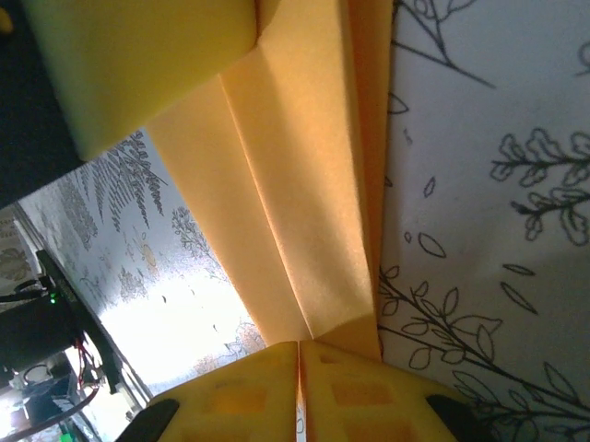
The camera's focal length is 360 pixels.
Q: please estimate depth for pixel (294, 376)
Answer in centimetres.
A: 7.3
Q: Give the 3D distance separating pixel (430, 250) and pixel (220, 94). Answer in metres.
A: 0.056
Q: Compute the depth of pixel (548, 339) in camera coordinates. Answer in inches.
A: 2.0
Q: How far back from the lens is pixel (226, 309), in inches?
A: 4.8
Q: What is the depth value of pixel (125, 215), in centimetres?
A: 16.5
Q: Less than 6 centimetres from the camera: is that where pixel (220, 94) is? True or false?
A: false
